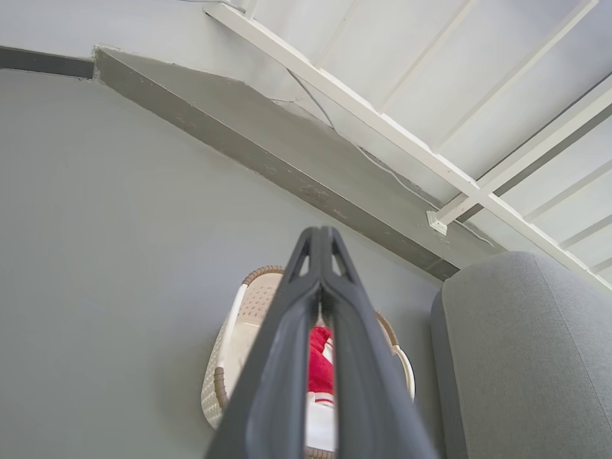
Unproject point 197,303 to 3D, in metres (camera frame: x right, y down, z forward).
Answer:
(-0.181, 0.123, 0.528)

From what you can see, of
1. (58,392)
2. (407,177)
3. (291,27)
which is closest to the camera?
(58,392)

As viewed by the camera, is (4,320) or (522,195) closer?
(4,320)

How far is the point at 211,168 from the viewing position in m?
0.729

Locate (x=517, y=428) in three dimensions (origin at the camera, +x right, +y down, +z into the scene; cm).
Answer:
(32.0, 30.0, 46.2)

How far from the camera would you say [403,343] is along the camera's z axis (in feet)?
2.379

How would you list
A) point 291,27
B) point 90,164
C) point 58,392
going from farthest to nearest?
point 291,27
point 90,164
point 58,392

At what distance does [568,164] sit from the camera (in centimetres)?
94.3

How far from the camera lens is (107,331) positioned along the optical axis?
43.7cm

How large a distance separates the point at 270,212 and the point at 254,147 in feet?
0.538

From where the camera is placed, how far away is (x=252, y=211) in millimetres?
719

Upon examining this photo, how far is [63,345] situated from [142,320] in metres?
0.099

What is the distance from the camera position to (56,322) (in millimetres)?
410

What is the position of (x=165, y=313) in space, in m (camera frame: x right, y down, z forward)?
(-0.220, 0.131, 0.491)

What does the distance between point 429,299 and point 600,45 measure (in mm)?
790

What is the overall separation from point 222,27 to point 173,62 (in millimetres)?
147

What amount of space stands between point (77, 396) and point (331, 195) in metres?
0.633

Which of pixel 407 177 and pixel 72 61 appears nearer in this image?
pixel 72 61

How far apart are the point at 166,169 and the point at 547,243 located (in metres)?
1.138

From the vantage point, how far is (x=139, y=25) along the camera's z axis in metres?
0.641

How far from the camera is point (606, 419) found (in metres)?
0.400

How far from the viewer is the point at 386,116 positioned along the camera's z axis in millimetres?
817

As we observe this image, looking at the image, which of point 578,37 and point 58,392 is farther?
point 578,37
